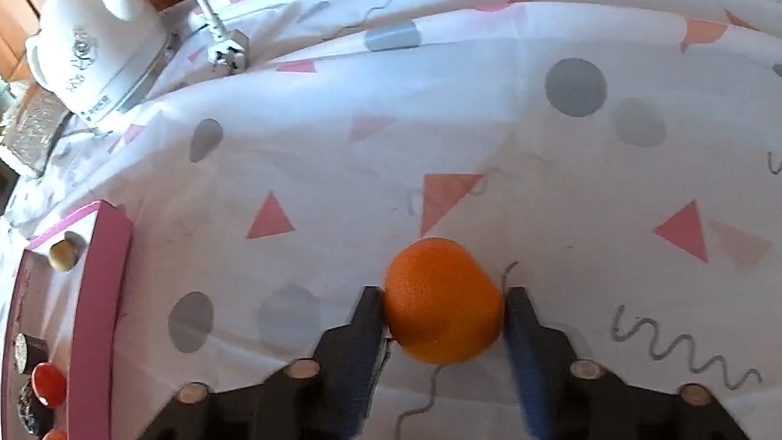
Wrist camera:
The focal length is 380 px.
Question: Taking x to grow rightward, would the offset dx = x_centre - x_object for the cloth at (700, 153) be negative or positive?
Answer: Negative

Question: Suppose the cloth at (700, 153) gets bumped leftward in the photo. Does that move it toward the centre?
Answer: Yes

